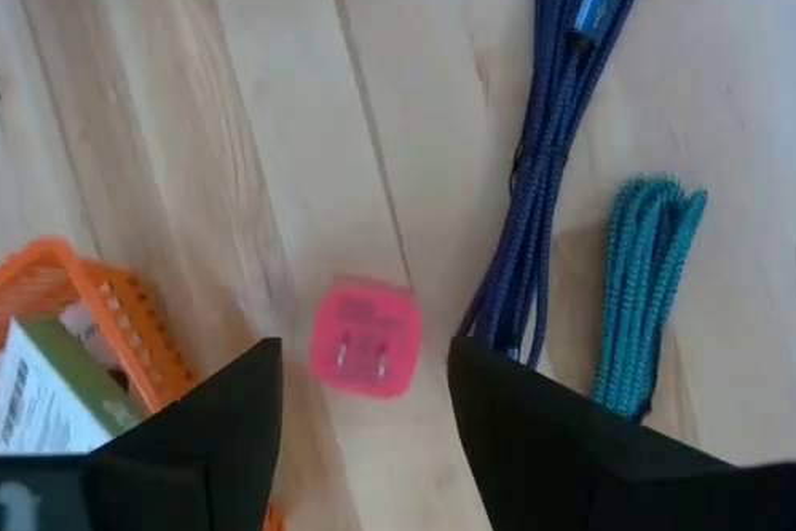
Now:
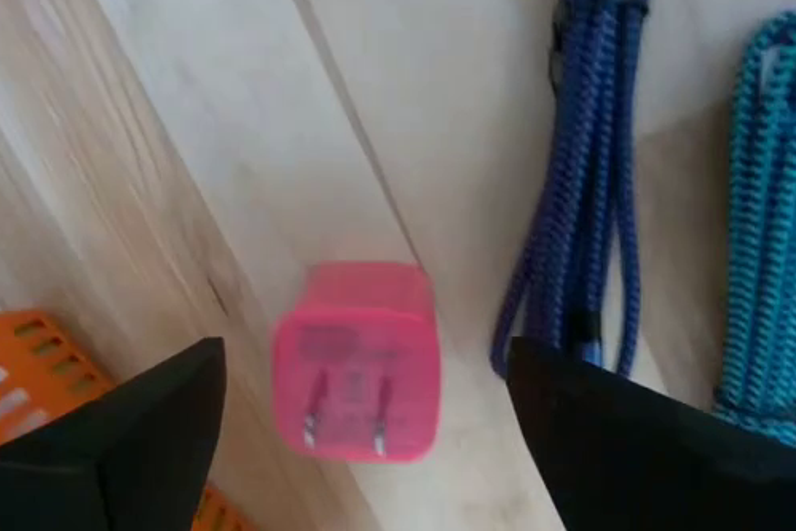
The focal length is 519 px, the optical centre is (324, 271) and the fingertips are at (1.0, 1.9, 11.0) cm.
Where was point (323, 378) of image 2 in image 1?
[346, 336]
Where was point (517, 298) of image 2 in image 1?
[472, 317]
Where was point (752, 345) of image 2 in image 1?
[609, 368]
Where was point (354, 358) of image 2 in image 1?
[368, 326]
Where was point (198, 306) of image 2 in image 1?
[251, 288]
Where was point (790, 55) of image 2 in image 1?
[639, 198]
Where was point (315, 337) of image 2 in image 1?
[346, 307]
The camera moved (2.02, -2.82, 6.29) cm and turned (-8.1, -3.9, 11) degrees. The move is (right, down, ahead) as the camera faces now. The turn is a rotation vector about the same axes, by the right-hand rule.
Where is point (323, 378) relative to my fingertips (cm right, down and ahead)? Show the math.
Match in image 1: (346, 336)
Lens distortion: small
Corrected for the turn = (346, 336) rotated by (8.1, 3.9, -11) degrees = (386, 254)
Disparity in y = 254 − 378 = -124 px
Pixels from centre = 254 − 271 = -17 px
Depth = (focal length × move down − pixels from centre × move ahead) / disparity = (519 × (-2.82) − (-17) × 6.29) / (-124) = (-1463.58 − (-106.93)) / (-124) = -1356.65 / (-124) = 10.9 cm
Right of the camera = (x − centre x) × depth / focal length = (323 − 324) × 10.9 / 519 = 0.0 cm
Down from the camera = (y − centre y) × depth / focal length = (378 − 271) × 10.9 / 519 = 2.2 cm
From the fingertips = (right, down, depth) − fingertips = (0.0, 2.2, 10.9) − (1.0, 1.9, 11.0) = (-1.0, 0.3, -0.1) cm
Between the fingers? yes
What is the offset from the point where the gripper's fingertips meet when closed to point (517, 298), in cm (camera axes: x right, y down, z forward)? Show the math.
Match in image 1: (472, 317)
Lens distortion: small
Corrected for the turn = (472, 317) rotated by (8.1, 3.9, -11) degrees = (510, 211)
Disparity in y = 211 − 298 = -87 px
Pixels from centre = 211 − 271 = -60 px
Depth = (focal length × move down − pixels from centre × move ahead) / disparity = (519 × (-2.82) − (-60) × 6.29) / (-87) = (-1463.58 − (-377.4)) / (-87) = -1086.18 / (-87) = 12.5 cm
Right of the camera = (x − centre x) × depth / focal length = (517 − 324) × 12.5 / 519 = 4.6 cm
Down from the camera = (y − centre y) × depth / focal length = (298 − 271) × 12.5 / 519 = 0.7 cm
From the fingertips = (right, down, depth) − fingertips = (4.6, 0.7, 12.5) − (1.0, 1.9, 11.0) = (3.6, -1.2, 1.5) cm
Between the fingers? no
